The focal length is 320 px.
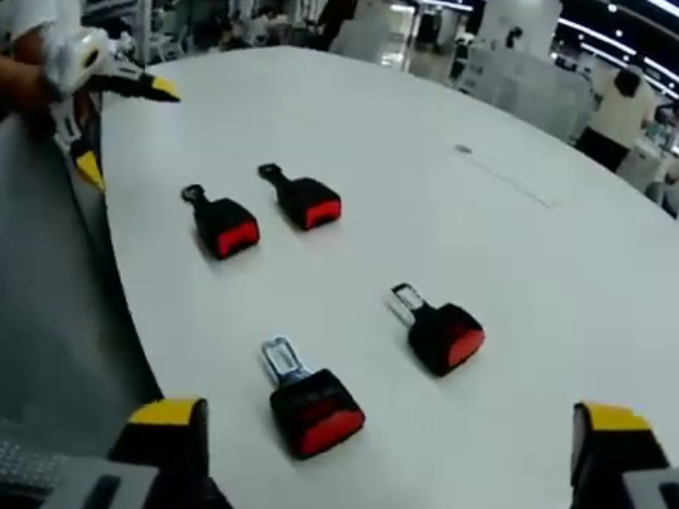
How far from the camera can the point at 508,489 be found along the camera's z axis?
15.4 cm

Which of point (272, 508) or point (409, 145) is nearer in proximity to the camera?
point (272, 508)

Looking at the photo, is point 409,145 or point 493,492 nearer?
point 493,492

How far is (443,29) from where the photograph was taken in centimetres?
435.2

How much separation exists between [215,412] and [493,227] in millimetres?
372

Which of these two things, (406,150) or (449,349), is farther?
(406,150)

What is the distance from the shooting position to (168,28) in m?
3.351

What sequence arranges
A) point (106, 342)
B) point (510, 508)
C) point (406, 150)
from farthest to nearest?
point (406, 150), point (106, 342), point (510, 508)

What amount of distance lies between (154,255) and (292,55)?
4.645 ft

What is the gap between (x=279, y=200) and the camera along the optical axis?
36.3 centimetres

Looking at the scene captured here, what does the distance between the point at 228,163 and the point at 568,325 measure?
0.485 meters

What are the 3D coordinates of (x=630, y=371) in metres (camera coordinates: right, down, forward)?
(0.311, 0.126, 0.223)

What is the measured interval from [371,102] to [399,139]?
10.01 inches

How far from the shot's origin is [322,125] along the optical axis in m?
0.586

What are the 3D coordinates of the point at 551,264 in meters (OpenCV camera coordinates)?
(0.264, 0.011, 0.341)

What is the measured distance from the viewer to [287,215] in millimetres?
356

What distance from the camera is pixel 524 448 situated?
0.580 ft

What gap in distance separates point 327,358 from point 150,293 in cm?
17.2

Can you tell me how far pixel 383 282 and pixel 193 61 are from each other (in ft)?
5.053

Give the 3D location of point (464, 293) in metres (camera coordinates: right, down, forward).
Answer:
(0.120, 0.037, 0.292)

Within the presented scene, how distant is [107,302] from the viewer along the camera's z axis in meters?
0.251

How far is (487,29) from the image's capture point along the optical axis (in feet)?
12.113

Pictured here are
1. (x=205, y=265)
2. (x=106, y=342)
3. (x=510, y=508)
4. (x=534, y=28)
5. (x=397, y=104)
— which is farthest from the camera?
(x=534, y=28)
